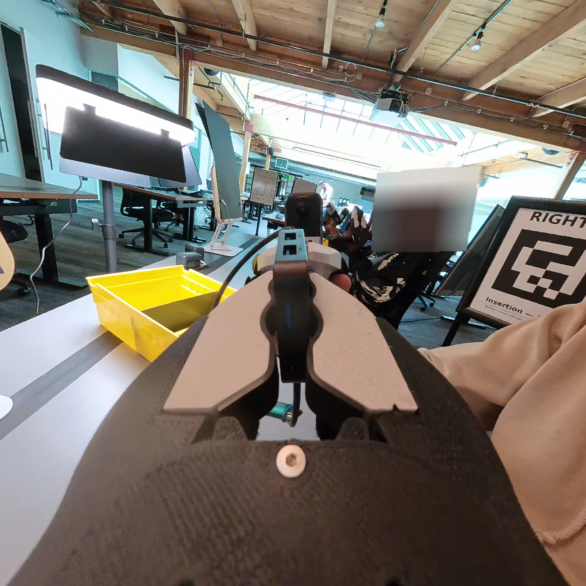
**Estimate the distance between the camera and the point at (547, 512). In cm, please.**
25.0 centimetres

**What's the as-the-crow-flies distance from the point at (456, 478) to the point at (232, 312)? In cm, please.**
7.9 centimetres

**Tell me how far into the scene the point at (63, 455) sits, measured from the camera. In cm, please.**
28.3 centimetres

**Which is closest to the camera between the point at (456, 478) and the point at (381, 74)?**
The point at (456, 478)

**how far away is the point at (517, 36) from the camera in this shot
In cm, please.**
303.6 centimetres

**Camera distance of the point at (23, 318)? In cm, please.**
153.1 centimetres

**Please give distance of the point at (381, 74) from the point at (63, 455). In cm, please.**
577.0 centimetres

